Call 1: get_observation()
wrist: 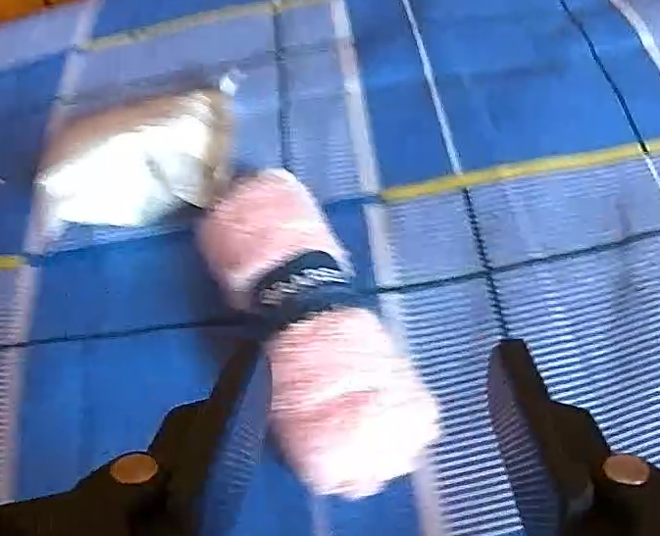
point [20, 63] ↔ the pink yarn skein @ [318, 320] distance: 29.5 cm.
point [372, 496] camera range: 19.8 cm.
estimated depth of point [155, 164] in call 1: 25.0 cm.
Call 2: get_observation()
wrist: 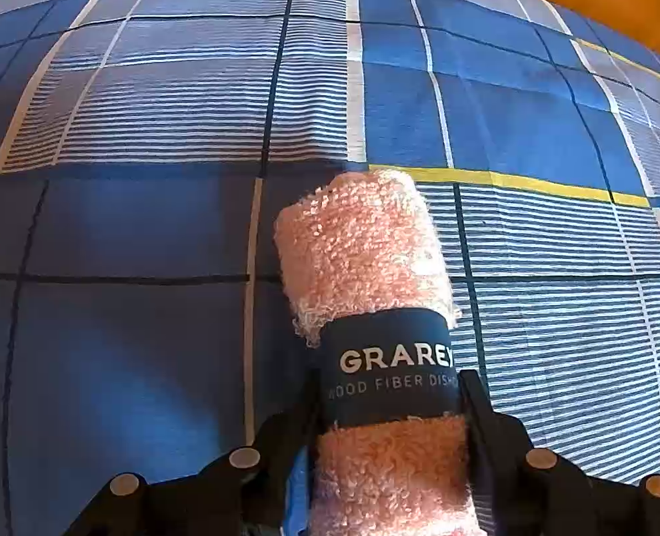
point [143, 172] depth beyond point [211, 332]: 2.0 cm.
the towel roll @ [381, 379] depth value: 9.5 cm.
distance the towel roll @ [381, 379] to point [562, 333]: 8.6 cm.
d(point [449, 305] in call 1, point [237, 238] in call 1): 8.5 cm.
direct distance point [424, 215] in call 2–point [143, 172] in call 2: 10.6 cm.
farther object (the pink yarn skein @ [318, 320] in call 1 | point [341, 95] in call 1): Point [341, 95] in call 1.
